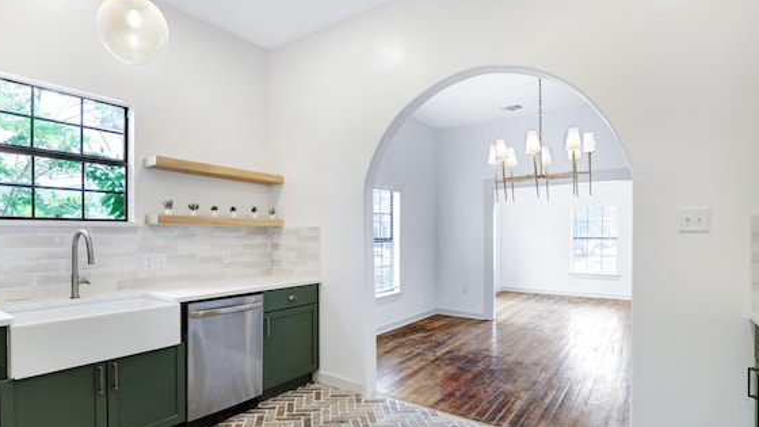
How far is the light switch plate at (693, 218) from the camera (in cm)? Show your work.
Endpoints: (677, 220), (709, 220)
Real size ~ 16.4 cm
Size in pixels = 709 - 677 = 32 px
Focal length ~ 420 px
Depth = focal length * real size / size in pixels = 420 * 16.4 / 32 = 215.2 cm
